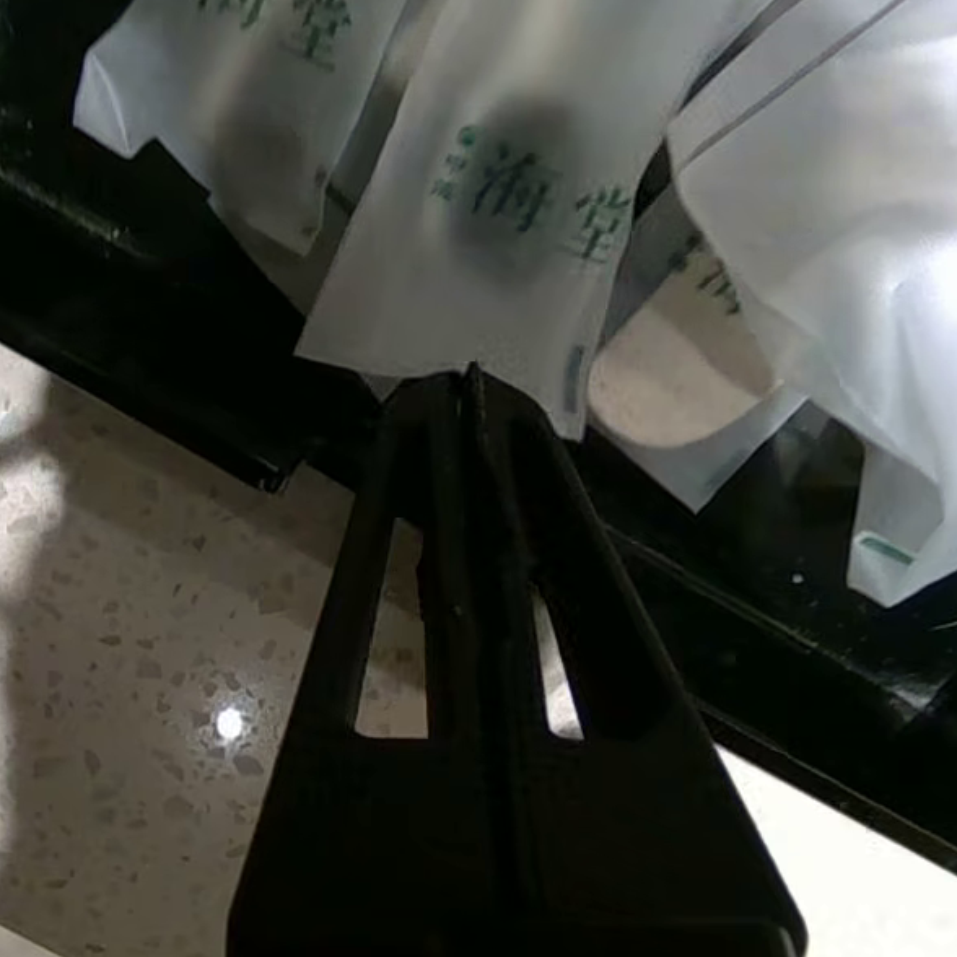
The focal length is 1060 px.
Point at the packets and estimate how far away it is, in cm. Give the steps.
Position in the image: (518, 178)
Edges: (417, 60), (652, 151)
Size in the image = √((652 − 417)² + (151 − 60)²) = 252 px
Real size ≈ 3.1 cm
Distance from the camera = focal length × real size ÷ size in the image = 1060 × 3.1 ÷ 252 = 13.0 cm
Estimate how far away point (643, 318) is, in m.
0.160
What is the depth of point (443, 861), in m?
0.073
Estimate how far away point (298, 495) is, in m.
0.188
